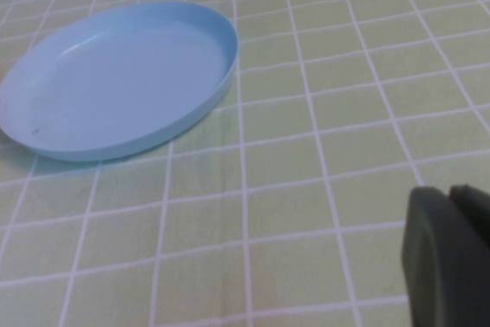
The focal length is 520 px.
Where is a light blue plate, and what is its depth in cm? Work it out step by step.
Location: (124, 79)
Opposite edges: (0, 127), (237, 38)
Span in the image = sqrt((237 - 0)^2 + (127 - 38)^2) = 253 px
True span ≈ 18.0 cm
Depth = focal length * true span / span in the image = 520 * 18.0 / 253 = 37.0 cm
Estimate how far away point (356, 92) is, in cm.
35.6
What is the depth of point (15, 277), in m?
0.279
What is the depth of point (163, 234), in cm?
28.8
